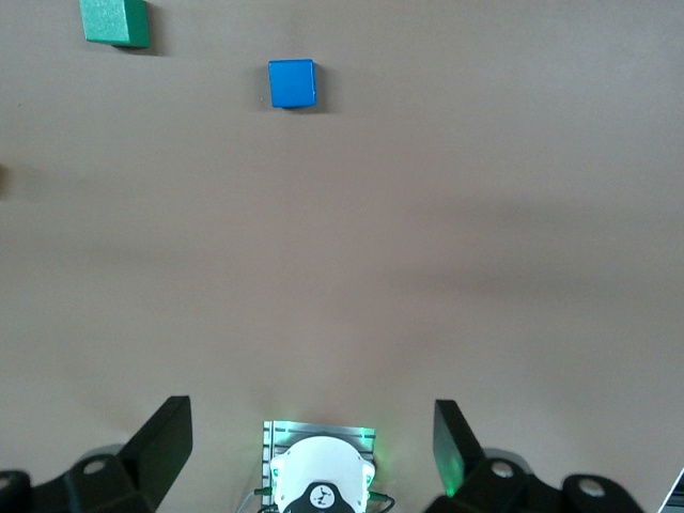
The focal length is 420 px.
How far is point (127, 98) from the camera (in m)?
0.52
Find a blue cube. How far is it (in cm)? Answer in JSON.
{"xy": [293, 77], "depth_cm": 46.8}
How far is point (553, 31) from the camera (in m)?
0.49
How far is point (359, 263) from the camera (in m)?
0.60
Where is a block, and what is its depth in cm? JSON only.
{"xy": [112, 21], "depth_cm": 44.2}
